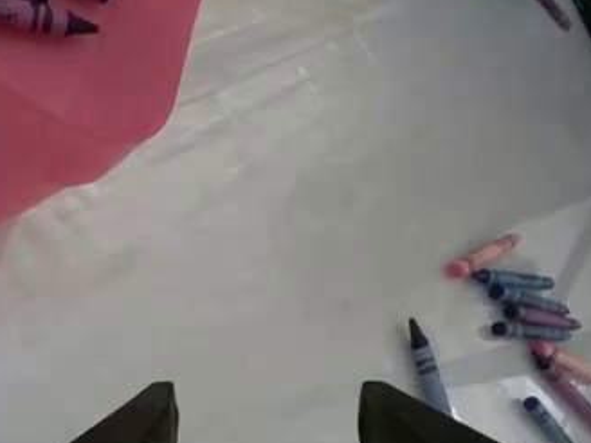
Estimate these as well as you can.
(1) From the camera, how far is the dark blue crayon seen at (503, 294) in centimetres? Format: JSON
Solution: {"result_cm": 32.4}
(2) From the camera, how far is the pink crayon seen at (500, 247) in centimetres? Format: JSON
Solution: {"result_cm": 34.5}
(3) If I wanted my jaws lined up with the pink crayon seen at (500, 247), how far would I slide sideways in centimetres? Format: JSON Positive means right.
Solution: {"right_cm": 15.9}
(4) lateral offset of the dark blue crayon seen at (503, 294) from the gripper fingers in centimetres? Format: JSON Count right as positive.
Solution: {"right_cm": 15.0}
